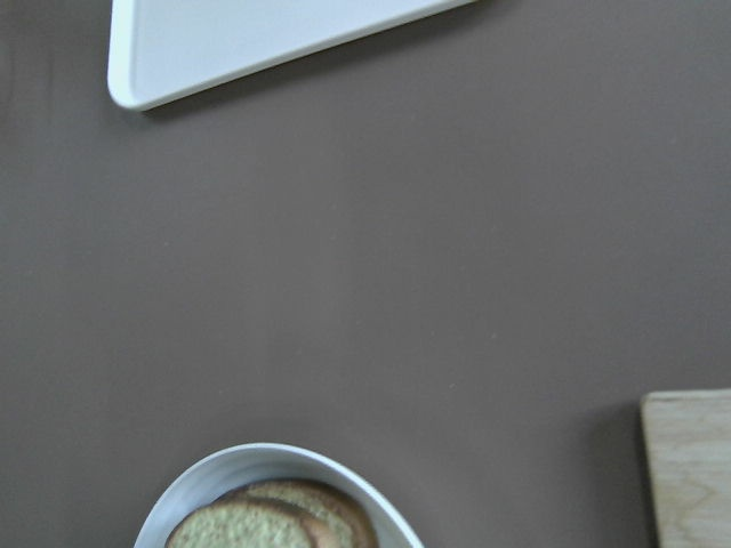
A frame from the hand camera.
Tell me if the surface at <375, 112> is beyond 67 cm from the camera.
no
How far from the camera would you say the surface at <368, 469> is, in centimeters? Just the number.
26.8
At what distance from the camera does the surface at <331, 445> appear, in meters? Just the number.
0.279
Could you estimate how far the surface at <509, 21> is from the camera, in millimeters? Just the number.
269
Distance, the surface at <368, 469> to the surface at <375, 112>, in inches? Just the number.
7.6
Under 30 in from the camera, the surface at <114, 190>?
yes
